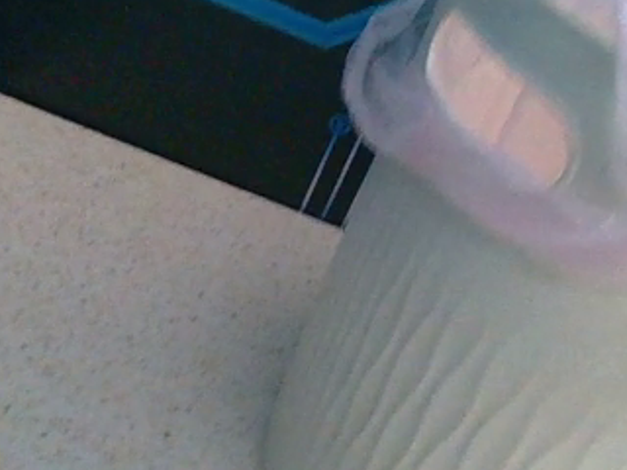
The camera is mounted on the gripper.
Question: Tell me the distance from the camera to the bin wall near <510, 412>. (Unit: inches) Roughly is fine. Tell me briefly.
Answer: Around 11 inches.

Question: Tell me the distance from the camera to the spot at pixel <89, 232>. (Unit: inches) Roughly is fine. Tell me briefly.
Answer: Estimated at 20 inches.

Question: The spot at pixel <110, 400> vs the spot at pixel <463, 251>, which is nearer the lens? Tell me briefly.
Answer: That's the spot at pixel <463, 251>.

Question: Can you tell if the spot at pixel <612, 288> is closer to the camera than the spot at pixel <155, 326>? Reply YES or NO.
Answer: YES

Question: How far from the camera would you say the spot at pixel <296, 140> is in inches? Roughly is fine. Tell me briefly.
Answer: Roughly 24 inches.

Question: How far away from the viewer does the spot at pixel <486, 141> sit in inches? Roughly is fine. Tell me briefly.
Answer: The depth is 10 inches.

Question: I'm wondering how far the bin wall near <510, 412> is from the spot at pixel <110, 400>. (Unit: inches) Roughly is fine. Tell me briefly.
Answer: ~9 inches

